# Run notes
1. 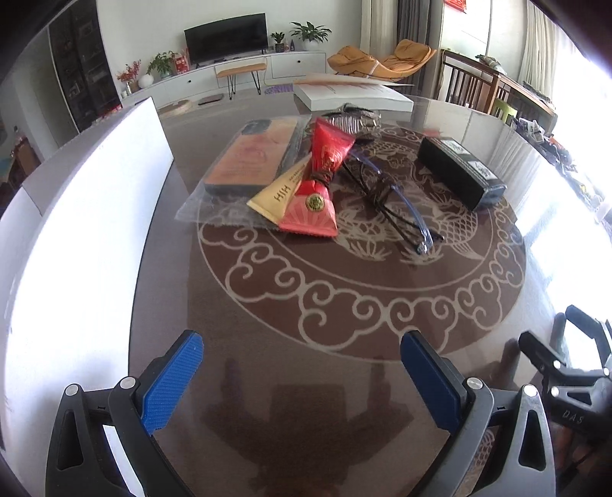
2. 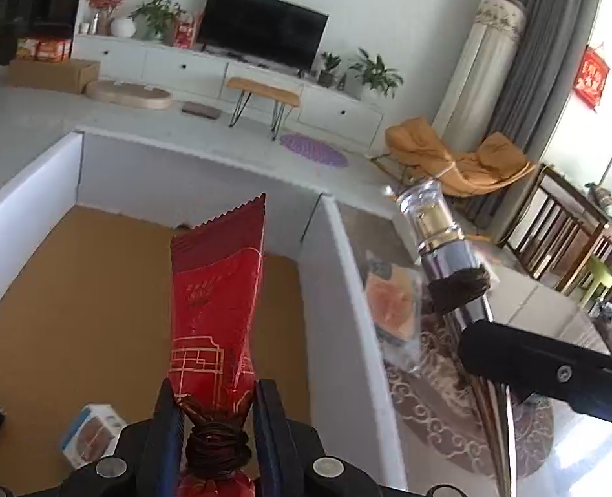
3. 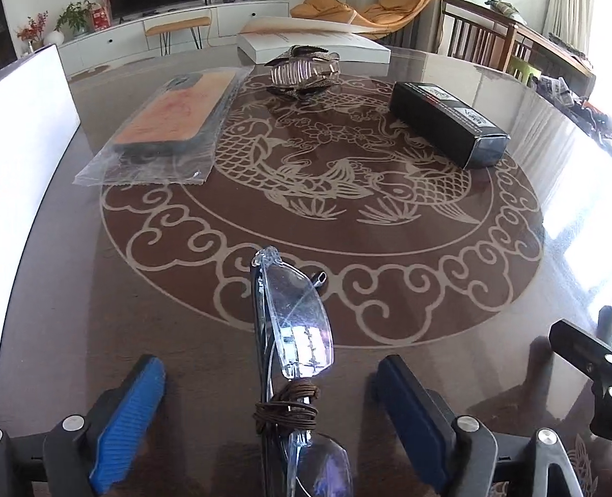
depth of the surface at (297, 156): 210 mm.
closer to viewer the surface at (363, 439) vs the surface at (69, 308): The surface at (363, 439).
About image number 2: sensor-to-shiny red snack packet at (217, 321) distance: 103 mm.
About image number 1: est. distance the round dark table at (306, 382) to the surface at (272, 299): 58 mm.
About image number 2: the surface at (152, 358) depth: 308 mm.
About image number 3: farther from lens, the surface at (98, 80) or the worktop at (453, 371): The surface at (98, 80).
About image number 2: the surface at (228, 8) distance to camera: 2542 mm.
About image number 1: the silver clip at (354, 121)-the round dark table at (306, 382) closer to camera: The round dark table.
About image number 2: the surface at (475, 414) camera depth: 418 mm.
